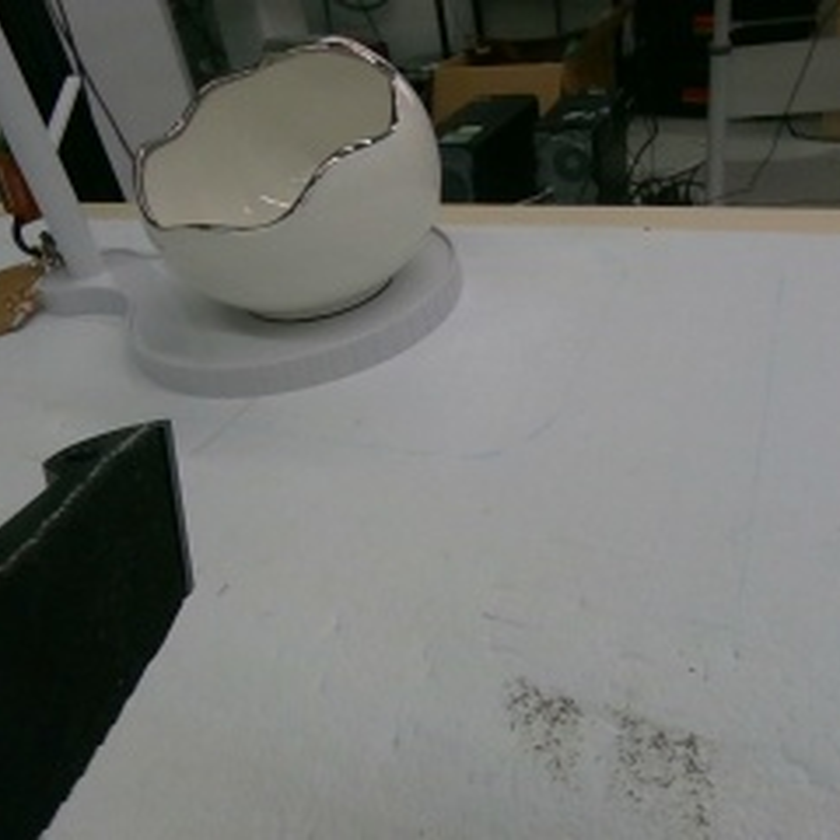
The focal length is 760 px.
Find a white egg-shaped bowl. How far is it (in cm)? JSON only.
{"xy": [253, 173], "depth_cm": 37.9}
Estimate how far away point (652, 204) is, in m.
1.992
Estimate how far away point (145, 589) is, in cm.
8.0
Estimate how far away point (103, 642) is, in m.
0.072
